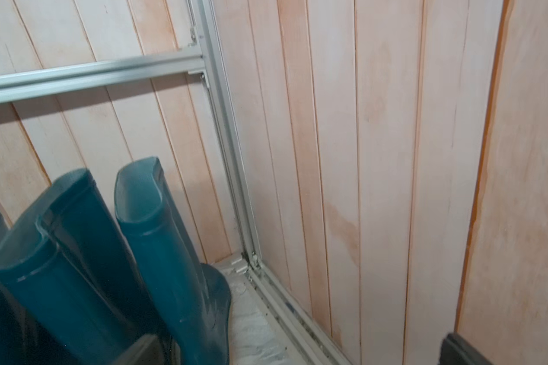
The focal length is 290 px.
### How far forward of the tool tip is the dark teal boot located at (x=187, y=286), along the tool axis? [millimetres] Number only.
148

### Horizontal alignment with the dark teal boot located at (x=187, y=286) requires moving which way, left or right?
left

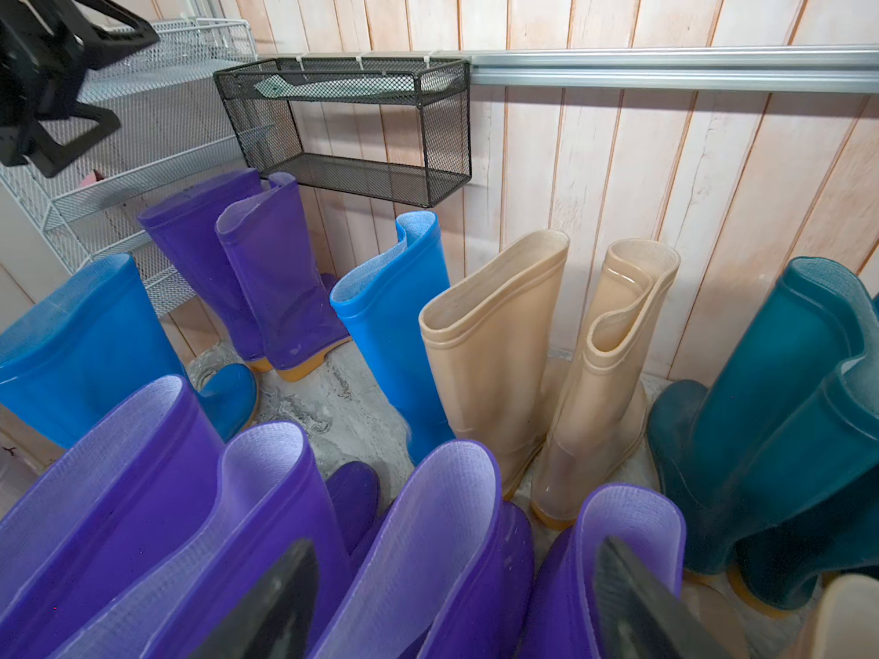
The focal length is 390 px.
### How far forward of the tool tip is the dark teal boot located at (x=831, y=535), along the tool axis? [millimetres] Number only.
128

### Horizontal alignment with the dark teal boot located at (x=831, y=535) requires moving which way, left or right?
right

